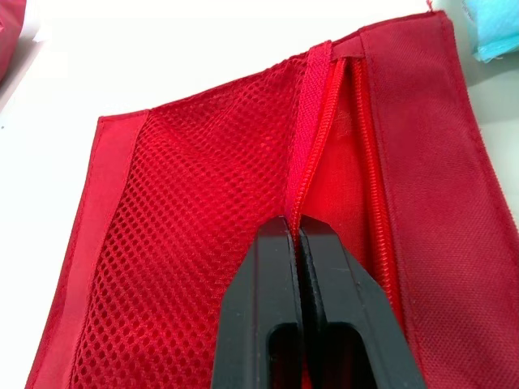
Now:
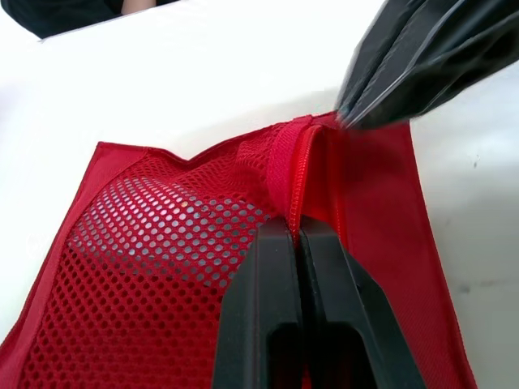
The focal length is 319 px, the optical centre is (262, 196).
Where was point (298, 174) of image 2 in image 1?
moved
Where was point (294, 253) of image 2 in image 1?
on the gripper
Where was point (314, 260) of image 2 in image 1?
on the gripper
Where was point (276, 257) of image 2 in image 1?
on the gripper
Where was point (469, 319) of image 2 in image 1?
out of view
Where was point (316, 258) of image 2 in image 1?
on the gripper
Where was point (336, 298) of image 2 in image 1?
on the gripper
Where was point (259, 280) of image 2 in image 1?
on the gripper
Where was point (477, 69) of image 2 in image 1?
out of view
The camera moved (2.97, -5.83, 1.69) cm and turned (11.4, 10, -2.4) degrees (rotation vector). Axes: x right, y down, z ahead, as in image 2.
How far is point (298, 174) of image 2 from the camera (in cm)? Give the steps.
Match in image 1: it moved, so can't triangulate
Depth by eye ≈ 9.3 cm
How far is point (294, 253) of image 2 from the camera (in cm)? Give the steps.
Match in image 1: it moves with the camera, so can't triangulate
Depth by eye ≈ 7.1 cm
